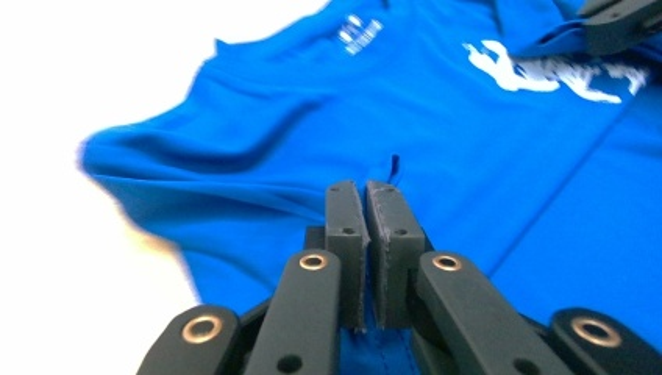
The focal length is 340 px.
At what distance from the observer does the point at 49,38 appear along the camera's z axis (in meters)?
0.191

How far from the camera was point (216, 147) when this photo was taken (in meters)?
0.134

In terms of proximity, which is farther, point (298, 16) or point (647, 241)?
point (298, 16)

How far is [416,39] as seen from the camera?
7.74 inches

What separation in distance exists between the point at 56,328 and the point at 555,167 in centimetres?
20.8

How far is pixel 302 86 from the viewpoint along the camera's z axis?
174mm

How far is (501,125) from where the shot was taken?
16.7 cm

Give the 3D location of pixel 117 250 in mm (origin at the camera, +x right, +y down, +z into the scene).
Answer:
(-81, 24, 128)

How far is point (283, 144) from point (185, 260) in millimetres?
66

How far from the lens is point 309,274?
0.217ft

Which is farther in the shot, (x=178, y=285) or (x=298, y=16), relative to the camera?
(x=298, y=16)

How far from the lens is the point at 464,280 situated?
0.064 meters

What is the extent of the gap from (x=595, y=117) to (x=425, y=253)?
15.8 centimetres

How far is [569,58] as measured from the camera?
0.191 metres

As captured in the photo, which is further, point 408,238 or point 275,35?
point 275,35

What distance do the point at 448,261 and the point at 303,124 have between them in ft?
0.356

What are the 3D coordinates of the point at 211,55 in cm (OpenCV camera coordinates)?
(-6.5, -7.2, 18.5)
